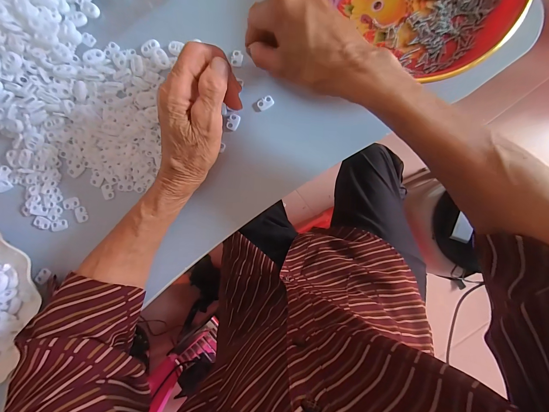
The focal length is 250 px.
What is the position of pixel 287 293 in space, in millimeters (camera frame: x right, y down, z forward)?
(18, 119, 340)

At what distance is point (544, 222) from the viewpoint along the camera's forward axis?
0.573 ft

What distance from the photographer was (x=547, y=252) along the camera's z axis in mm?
178

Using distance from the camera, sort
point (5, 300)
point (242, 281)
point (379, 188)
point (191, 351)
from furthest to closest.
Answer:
1. point (191, 351)
2. point (379, 188)
3. point (242, 281)
4. point (5, 300)

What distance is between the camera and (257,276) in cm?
43.3

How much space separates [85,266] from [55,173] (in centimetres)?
13.2

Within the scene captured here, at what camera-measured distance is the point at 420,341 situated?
36.3 cm

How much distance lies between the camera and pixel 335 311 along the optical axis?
0.31m

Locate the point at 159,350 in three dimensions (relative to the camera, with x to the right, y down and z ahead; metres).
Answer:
(-0.473, 0.595, 1.035)

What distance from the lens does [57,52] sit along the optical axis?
270mm

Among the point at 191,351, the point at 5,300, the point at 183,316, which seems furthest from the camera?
the point at 183,316

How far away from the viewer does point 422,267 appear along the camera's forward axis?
455mm

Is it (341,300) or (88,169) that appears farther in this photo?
(341,300)

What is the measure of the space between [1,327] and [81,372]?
138 mm

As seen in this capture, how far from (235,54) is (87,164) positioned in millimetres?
212

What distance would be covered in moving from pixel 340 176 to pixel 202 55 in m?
0.40

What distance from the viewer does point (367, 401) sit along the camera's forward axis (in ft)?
0.63

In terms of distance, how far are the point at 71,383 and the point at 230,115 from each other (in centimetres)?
28.3

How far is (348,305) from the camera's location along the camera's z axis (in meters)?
0.36

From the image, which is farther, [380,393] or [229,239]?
[229,239]

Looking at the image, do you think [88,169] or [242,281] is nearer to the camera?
[88,169]

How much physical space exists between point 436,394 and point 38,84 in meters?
0.47

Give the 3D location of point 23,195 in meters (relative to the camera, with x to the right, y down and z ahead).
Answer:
(-0.289, -0.012, 0.289)
